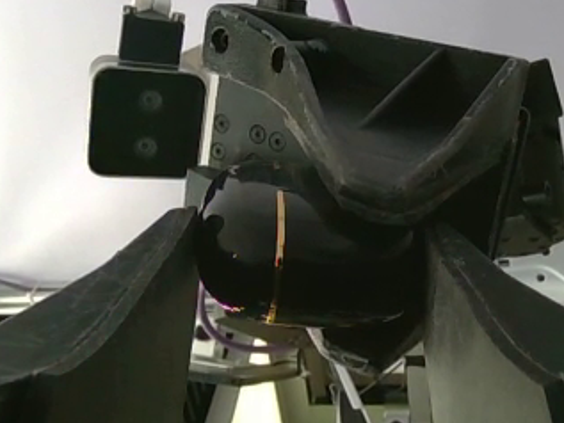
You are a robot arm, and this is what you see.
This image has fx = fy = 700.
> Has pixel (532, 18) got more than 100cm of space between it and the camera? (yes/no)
no
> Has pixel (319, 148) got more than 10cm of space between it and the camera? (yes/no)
yes
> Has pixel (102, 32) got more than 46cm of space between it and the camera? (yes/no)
yes
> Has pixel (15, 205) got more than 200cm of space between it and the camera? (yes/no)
no
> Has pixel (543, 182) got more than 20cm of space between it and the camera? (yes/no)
yes
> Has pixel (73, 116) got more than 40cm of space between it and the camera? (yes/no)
yes
